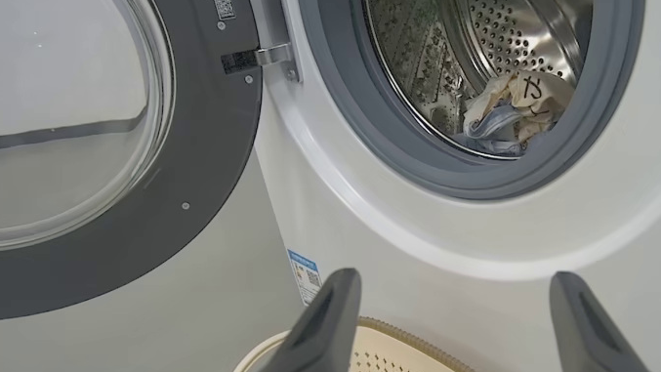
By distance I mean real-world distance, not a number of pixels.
The estimated distance from pixel (302, 158) to pixel (576, 243) is 0.330 m.
Measured from the camera, the farther of pixel (302, 158) and pixel (253, 200) is pixel (253, 200).
Comparing pixel (603, 21) with pixel (543, 109), the object at greater depth is pixel (543, 109).
